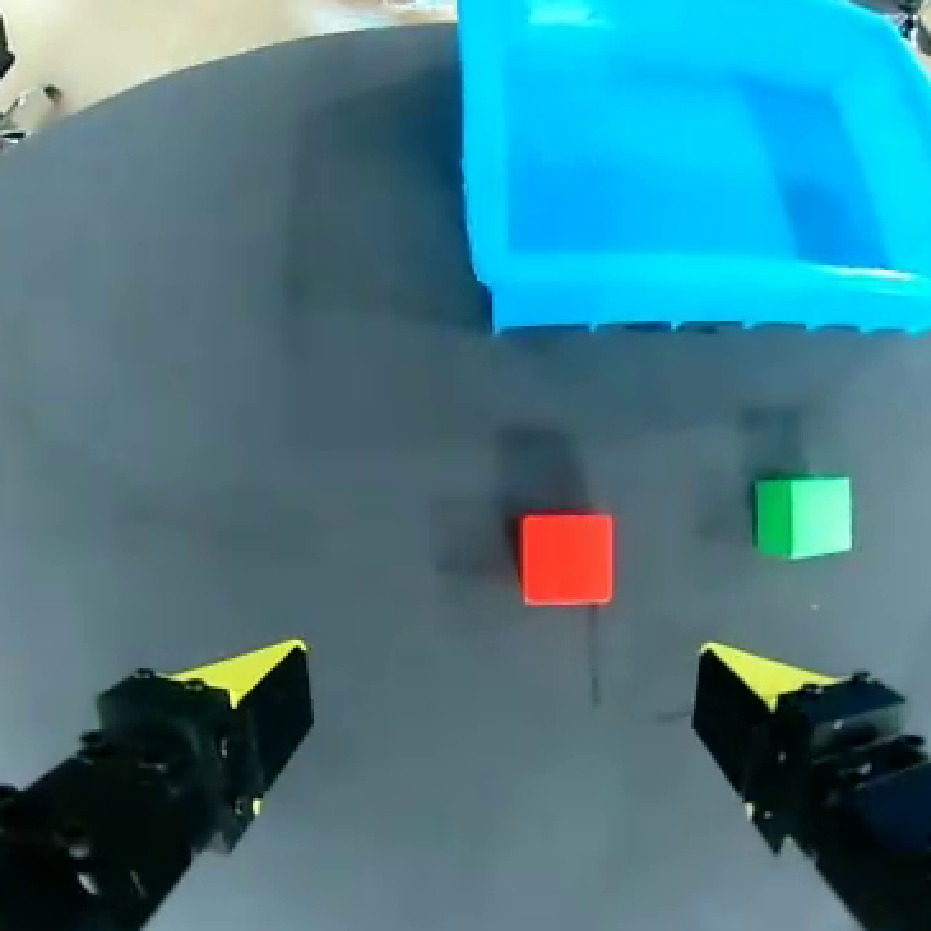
Tell me how far into the scene the blue plastic box sits, measured from the camera. Roughly is fine. Don't use digits. eight inches
The small red cube near (564, 544) less wide than 0.72 inches? no
depth from camera for the small red cube near (564, 544)
Roughly is fine. Don't use digits. seven inches
